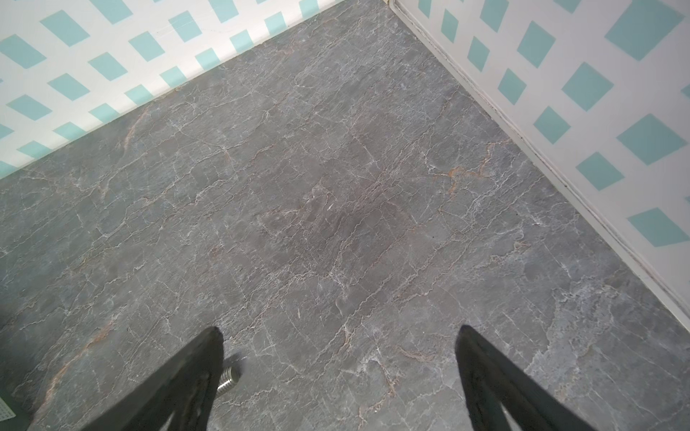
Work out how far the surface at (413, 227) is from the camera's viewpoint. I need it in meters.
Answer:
Maybe 0.232 meters.
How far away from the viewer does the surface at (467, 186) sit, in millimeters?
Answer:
Somewhere near 237 millimeters.
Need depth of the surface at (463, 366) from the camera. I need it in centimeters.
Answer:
Maybe 9.0 centimeters.
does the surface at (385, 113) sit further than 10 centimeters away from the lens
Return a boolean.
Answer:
True
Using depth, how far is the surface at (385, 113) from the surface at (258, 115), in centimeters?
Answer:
I'd say 16.2 centimeters.
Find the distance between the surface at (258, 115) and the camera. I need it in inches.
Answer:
The surface at (258, 115) sits about 12.3 inches away.
